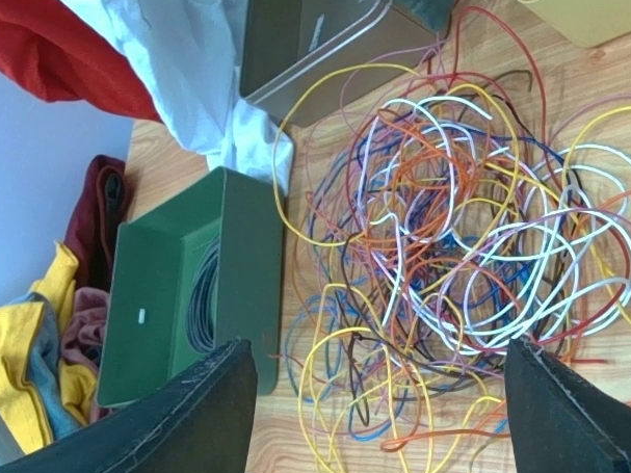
point (198, 396) z-depth (meters) = 0.110
point (353, 323) depth (from camera) (meters) = 0.474
estimated depth of point (409, 134) (meters) = 0.440
lens-to-point (416, 406) distance (meters) = 0.405
